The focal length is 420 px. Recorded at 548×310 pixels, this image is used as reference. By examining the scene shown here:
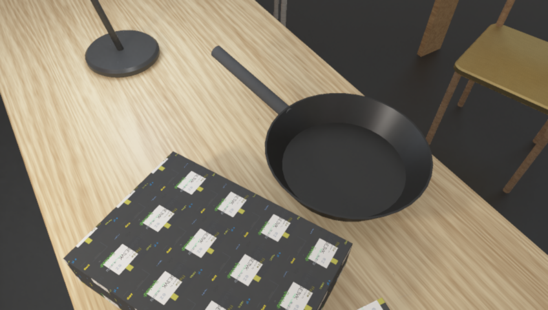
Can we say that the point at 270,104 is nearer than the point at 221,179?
No

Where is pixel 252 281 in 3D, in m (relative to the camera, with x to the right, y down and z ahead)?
(-0.023, 0.137, 0.459)

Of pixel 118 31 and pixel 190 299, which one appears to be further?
pixel 118 31

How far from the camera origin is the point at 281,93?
0.750 meters

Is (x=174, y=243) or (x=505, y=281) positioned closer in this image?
(x=174, y=243)

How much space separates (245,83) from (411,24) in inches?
88.87

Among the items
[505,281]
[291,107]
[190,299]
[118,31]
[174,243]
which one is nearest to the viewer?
[190,299]

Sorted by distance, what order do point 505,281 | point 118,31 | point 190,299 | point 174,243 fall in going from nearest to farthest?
point 190,299
point 174,243
point 505,281
point 118,31

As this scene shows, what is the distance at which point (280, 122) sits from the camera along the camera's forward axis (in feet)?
2.133

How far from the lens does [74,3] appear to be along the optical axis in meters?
0.925

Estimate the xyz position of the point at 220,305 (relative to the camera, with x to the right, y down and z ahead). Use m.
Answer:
(-0.056, 0.157, 0.440)

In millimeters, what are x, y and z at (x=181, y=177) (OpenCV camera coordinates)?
(-119, 30, 548)

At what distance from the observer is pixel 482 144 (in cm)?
197.9

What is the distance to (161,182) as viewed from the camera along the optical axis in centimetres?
54.2

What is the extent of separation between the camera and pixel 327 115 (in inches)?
27.33

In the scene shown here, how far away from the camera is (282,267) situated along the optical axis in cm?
47.1

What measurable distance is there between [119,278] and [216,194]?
0.146 metres

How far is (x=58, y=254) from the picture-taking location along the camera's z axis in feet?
1.760

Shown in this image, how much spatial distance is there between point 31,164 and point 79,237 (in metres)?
0.162

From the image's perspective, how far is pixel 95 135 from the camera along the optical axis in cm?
67.1

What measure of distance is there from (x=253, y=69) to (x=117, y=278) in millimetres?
464

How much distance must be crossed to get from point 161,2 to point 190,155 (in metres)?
0.463

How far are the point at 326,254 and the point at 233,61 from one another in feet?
1.200
